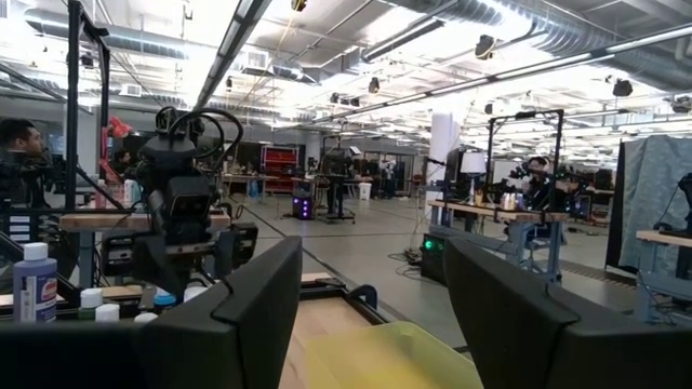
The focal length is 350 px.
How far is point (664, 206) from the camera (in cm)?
410.3
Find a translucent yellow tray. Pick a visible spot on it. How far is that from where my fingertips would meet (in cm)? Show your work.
Where the fingertips would meet: pixel (378, 251), depth ≈ 10.9 cm
Translucent yellow tray: pixel (390, 356), depth ≈ 54.8 cm
Forward = object depth - fingertip depth = 54.8 - 10.9 = 43.9 cm
Right of the fingertips ≈ 6.2 cm
Down from the fingertips ≈ 23.9 cm
Total distance = √(forward² + right² + down²) = √(43.9² + 6.2² + 23.9²) = 50.4 cm
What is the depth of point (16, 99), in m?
4.448
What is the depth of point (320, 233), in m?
5.363
